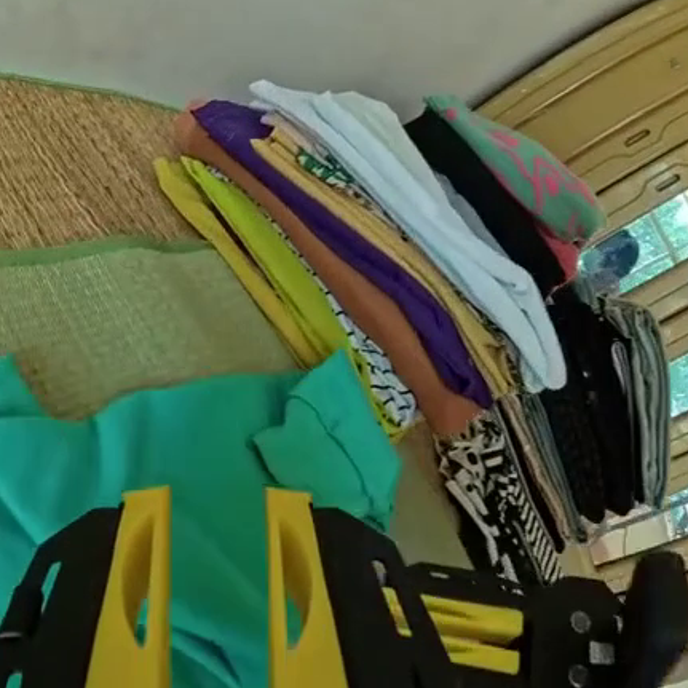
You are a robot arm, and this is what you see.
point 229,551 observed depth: 10.1 inches
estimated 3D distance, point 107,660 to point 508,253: 39.6 inches
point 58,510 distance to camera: 7.4 inches
